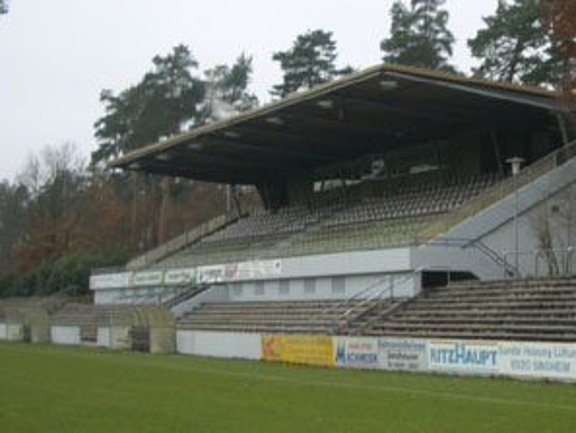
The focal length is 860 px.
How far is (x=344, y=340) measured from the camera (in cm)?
2752

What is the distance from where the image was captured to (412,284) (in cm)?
3101

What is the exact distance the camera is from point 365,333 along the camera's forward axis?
28.5 metres

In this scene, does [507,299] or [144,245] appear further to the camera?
[144,245]

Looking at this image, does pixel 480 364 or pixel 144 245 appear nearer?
pixel 480 364

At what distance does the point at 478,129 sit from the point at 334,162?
1210cm

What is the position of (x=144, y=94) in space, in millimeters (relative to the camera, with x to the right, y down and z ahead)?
(-12212, -10452, 76666)

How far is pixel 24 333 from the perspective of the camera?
5103 cm

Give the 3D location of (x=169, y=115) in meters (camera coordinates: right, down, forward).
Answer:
(-9.92, -8.50, 75.29)

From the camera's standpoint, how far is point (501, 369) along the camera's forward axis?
21522 millimetres

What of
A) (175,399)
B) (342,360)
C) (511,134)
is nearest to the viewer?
(175,399)

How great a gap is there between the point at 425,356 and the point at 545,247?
26.1 feet

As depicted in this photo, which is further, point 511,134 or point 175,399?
point 511,134

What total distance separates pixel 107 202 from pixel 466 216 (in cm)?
5470

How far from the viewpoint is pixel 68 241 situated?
270 ft

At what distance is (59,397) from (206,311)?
24.9 metres

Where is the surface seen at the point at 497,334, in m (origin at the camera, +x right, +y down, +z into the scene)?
(5.84, 3.30, 23.38)

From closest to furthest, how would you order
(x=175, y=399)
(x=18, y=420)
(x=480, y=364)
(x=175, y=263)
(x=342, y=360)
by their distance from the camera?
(x=18, y=420) → (x=175, y=399) → (x=480, y=364) → (x=342, y=360) → (x=175, y=263)

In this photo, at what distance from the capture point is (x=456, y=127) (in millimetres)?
40322

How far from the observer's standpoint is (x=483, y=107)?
3665 centimetres

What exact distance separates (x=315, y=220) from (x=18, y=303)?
3044 centimetres

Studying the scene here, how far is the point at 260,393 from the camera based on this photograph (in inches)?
749

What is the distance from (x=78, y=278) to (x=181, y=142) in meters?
23.4
